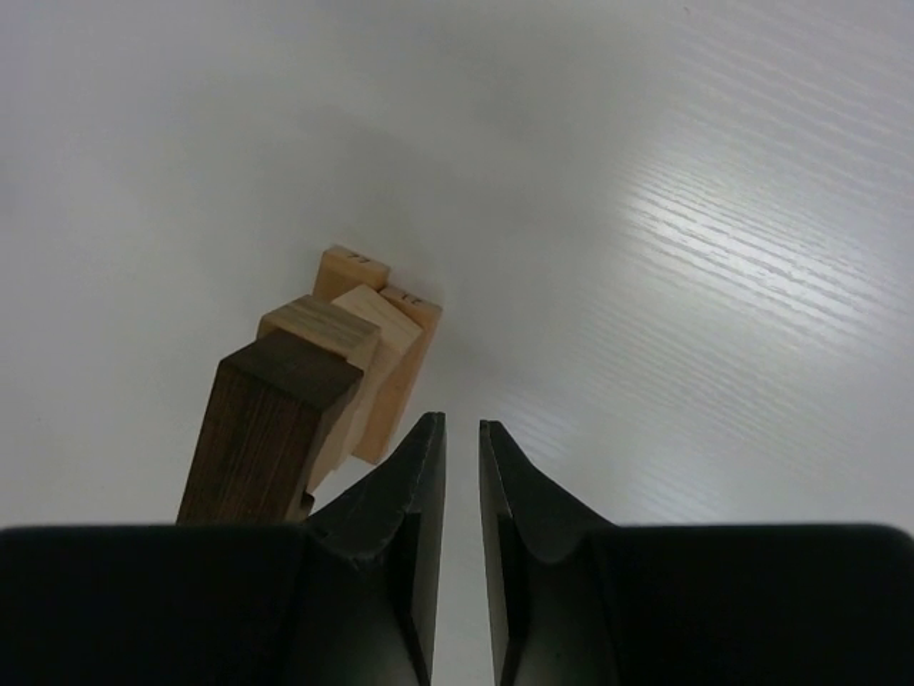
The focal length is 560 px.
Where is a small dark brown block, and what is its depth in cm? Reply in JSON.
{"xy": [280, 393], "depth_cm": 13.9}
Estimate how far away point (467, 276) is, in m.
0.226
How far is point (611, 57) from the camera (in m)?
0.192
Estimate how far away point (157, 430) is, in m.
0.282
